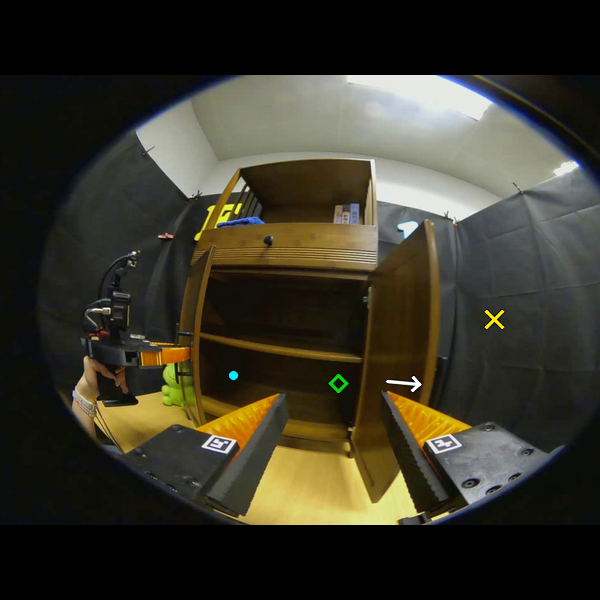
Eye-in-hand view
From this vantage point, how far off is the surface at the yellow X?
60.4 centimeters

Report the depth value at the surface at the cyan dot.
82.5 centimeters

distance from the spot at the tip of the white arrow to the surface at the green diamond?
71.8 centimeters

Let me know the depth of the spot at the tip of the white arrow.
15.6 centimeters

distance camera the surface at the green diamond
79.8 centimeters

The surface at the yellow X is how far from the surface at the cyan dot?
127.2 centimeters

